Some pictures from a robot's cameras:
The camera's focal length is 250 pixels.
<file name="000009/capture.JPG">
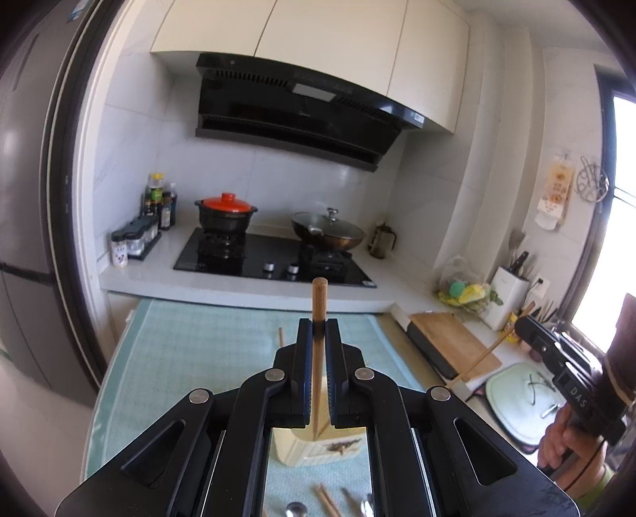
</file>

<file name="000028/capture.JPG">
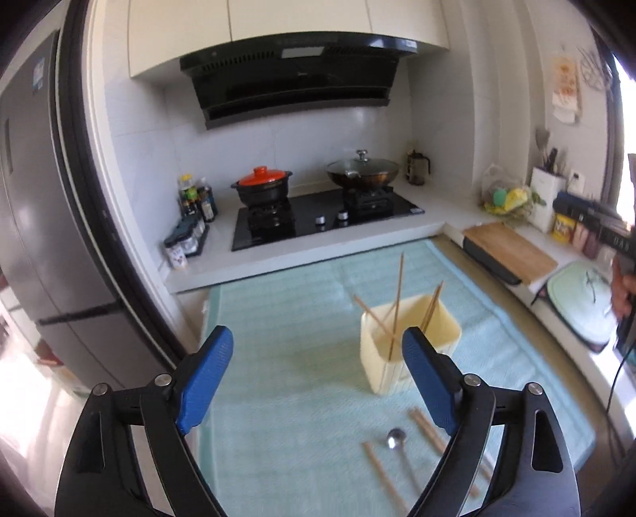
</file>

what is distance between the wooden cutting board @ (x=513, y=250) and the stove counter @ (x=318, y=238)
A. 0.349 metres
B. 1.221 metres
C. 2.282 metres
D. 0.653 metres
D.
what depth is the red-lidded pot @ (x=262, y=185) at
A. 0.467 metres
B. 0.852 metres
B.
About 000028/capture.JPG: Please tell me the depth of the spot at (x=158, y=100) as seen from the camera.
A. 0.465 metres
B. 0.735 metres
B.
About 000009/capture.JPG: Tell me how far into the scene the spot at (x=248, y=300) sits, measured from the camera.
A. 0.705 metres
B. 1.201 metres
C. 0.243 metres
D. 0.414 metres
A.
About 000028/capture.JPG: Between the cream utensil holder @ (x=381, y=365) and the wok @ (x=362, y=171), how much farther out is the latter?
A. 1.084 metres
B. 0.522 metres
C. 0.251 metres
B.
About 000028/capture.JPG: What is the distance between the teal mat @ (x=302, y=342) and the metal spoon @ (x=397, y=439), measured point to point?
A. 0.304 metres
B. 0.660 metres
A.
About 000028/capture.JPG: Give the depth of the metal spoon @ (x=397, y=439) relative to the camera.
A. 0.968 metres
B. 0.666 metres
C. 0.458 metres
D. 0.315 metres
D.
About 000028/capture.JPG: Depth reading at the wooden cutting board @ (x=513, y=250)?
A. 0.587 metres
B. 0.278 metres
A.
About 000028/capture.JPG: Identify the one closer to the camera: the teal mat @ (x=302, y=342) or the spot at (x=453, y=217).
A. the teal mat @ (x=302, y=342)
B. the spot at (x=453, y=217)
A.
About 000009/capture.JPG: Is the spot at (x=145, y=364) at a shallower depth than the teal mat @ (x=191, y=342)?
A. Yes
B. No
A.
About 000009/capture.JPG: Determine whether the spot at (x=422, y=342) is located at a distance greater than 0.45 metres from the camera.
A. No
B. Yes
B.
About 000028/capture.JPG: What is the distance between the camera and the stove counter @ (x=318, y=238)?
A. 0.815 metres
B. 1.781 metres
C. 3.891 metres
A.
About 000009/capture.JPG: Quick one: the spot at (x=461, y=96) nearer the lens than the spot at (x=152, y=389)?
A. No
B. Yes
A.
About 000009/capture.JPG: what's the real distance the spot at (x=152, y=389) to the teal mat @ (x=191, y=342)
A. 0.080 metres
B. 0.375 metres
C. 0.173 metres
C.
